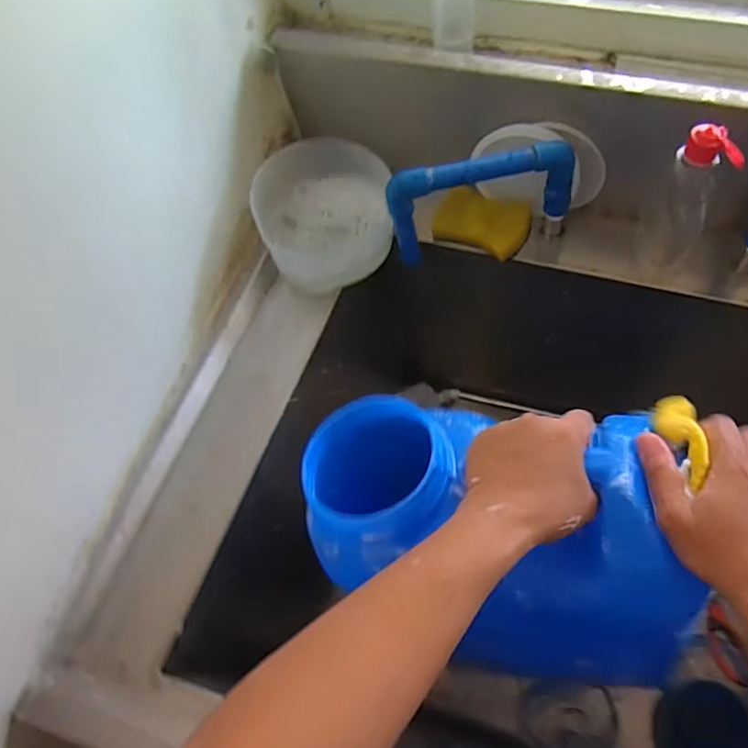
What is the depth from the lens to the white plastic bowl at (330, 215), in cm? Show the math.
Edge pixels: (321, 137), (321, 294)
True size parallel to the image plane ≈ 16.7 cm
Size in pixels = 294 - 137 = 157 px
Focal length ≈ 550 px
Distance from the camera = focal length × true size / size in pixels = 550 × 16.7 / 157 = 58.5 cm
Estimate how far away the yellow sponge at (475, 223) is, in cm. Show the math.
Edge pixels: (437, 208), (528, 236)
True size parallel to the image plane ≈ 10.3 cm
Size in pixels = √((528 - 437)² + (236 - 208)²) = 95 px
Distance from the camera = focal length × true size / size in pixels = 550 × 10.3 / 95 = 59.6 cm
